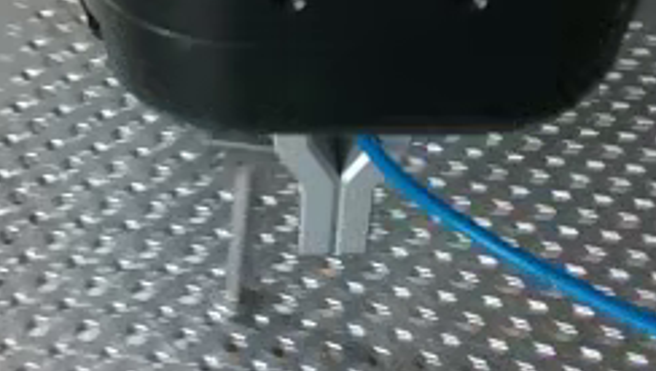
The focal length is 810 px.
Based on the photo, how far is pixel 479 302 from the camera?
1.198 ft

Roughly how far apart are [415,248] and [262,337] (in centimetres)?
8.2

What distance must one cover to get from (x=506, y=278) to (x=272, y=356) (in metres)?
0.112

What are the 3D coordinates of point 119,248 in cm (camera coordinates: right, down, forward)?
(-9.1, 2.8, 35.0)

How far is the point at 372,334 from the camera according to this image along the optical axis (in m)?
0.347

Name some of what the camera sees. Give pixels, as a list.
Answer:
- thin blue cable [568,291]

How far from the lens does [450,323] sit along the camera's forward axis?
35.5 centimetres

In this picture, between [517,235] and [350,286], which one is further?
[517,235]

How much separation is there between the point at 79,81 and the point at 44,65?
21 mm

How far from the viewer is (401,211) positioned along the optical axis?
0.382 m

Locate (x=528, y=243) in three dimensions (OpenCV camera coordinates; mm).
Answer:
(92, 27, 382)

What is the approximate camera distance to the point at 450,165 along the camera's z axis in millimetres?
401

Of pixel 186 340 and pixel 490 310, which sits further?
pixel 490 310

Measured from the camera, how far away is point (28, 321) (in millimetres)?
327

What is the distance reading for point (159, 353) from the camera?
32.9cm

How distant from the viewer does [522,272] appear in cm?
37.3

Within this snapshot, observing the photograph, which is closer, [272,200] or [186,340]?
[186,340]

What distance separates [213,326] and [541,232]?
15.9 cm
